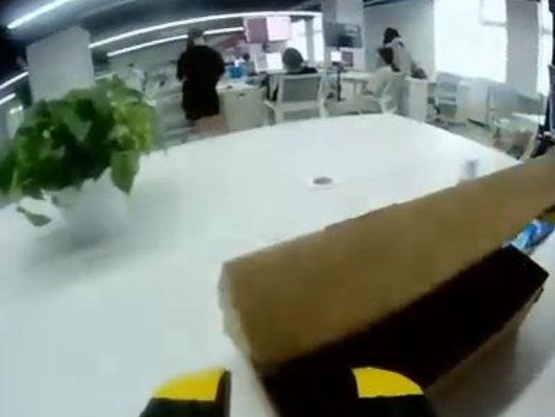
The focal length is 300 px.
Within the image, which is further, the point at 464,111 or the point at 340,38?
the point at 464,111

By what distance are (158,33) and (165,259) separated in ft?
20.50

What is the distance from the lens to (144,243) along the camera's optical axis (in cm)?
49.1

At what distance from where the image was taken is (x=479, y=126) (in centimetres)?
418.3

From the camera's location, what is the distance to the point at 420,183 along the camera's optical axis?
60.3 cm

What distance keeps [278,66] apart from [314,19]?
3.23 m

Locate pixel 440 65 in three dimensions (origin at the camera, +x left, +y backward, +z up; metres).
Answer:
(-2.982, -4.527, 2.770)

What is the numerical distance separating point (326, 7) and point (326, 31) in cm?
294.2

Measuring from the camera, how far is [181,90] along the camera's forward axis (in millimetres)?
2670

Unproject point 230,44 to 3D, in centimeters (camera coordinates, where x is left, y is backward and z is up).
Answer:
(95.8, -528.8, 330.7)

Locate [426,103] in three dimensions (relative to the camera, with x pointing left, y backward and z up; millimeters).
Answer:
(-2254, -3994, 1672)

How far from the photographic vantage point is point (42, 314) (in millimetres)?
336

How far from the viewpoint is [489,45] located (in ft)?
11.63

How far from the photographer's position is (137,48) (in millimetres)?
4977

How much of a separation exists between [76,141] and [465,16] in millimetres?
6010

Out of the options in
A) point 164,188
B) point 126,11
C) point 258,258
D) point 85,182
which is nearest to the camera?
point 258,258

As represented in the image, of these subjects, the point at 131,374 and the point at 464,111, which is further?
the point at 464,111

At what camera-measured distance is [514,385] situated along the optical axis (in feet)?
0.62

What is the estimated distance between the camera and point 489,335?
0.19 meters

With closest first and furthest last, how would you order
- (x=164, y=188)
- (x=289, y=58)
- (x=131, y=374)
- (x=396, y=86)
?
(x=131, y=374)
(x=164, y=188)
(x=289, y=58)
(x=396, y=86)

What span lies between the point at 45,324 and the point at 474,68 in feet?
19.24

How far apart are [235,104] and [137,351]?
299.9 centimetres

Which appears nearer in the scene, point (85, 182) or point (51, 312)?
point (51, 312)
